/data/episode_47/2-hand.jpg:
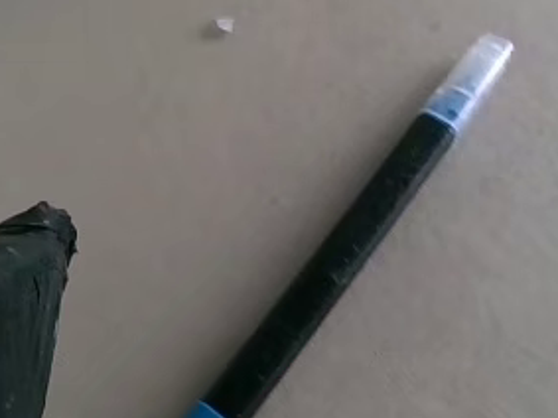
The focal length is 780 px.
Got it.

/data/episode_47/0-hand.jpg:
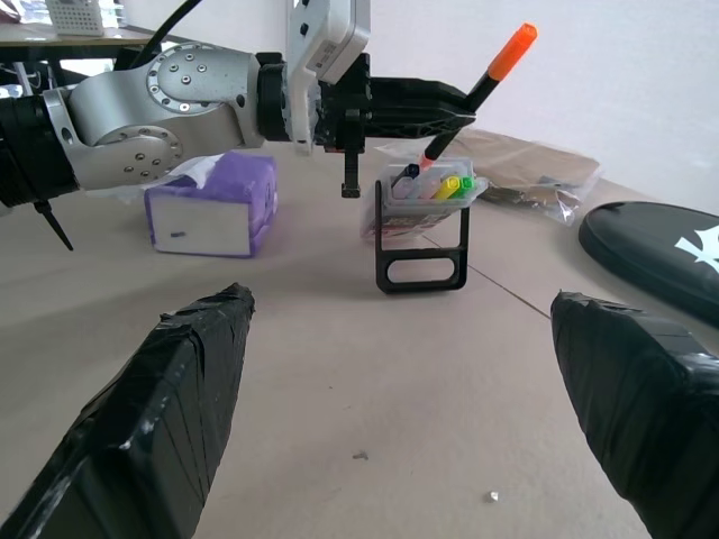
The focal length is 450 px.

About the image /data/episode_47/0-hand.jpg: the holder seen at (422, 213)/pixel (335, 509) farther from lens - The holder seen at (422, 213)
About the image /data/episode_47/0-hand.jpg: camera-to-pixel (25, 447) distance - 9.1 inches
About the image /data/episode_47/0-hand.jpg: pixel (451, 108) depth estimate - 11.5 inches
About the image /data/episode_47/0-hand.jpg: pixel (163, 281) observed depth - 14.0 inches
